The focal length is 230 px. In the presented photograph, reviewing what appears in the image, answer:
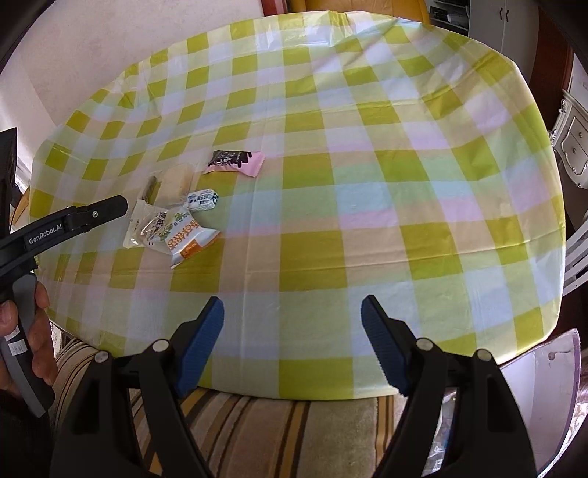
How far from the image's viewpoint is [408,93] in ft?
0.904

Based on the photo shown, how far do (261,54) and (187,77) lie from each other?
0.179 m

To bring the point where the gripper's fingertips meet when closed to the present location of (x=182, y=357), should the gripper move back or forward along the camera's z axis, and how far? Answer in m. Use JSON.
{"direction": "back", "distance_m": 0.063}

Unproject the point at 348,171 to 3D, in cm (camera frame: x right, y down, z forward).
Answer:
(6.3, -8.0, 24.1)

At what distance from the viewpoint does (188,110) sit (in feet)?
1.253

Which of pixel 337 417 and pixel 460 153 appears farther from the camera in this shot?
pixel 460 153

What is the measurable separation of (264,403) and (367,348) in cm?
9.1

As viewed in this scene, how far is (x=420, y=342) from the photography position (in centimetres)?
7.0

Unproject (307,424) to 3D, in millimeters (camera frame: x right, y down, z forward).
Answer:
(10, 128, 121)

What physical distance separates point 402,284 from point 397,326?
4.03 inches

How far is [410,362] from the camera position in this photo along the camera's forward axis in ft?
0.213

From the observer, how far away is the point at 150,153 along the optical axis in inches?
13.61

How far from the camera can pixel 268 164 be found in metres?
0.265

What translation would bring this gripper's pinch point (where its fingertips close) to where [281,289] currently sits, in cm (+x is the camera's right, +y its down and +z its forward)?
(-1.1, 0.3, 5.8)

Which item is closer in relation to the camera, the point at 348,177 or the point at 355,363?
the point at 355,363

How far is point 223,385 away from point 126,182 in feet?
1.211

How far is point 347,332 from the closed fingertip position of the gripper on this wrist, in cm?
6.2

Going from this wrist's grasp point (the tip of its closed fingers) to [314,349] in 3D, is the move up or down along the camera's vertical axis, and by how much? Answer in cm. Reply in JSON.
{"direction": "down", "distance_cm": 4.5}

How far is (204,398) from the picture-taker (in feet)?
0.473

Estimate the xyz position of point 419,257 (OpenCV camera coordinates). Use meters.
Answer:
(0.113, 0.014, 0.181)

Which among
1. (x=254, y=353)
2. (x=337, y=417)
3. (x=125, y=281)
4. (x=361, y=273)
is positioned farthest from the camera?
(x=125, y=281)

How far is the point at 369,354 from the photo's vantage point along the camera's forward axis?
150mm

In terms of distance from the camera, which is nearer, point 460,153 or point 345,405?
point 345,405

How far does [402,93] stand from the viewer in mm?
279

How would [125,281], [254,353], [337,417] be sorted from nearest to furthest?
[337,417] → [254,353] → [125,281]

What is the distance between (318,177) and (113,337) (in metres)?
0.303

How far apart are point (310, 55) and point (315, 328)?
502 mm
